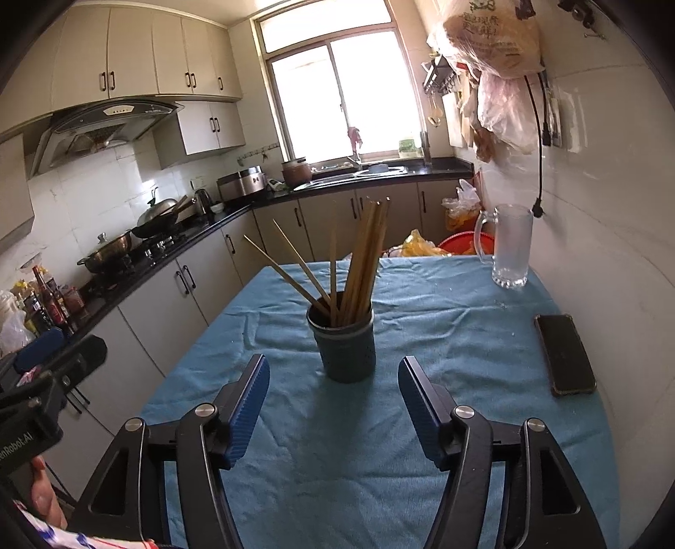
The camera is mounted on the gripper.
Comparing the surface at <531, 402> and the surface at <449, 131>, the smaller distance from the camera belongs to the surface at <531, 402>.
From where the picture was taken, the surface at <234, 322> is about fifty-two centimetres away.
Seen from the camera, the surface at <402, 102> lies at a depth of one hundred fifty-five centimetres.
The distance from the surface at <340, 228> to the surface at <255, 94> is one hundred forty-four centimetres.
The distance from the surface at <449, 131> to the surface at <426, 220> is seventy centimetres.
